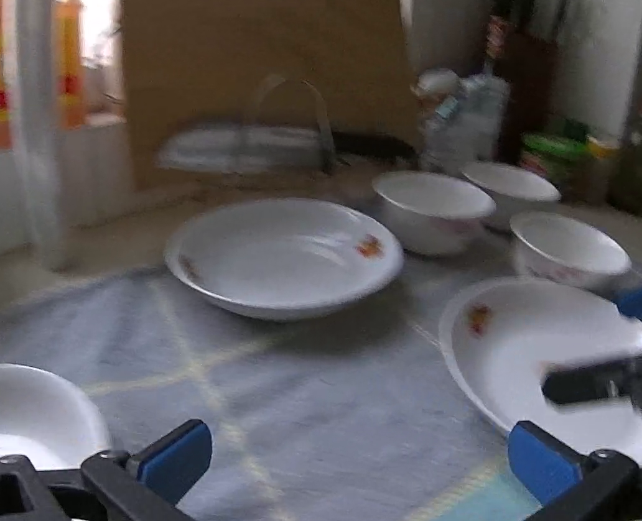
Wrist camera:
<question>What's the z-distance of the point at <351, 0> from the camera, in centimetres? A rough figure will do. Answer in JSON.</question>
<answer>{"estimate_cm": 49}</answer>
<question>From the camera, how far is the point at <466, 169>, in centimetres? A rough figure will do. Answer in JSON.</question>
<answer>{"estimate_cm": 52}</answer>
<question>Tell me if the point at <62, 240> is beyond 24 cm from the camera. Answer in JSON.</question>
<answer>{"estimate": true}</answer>
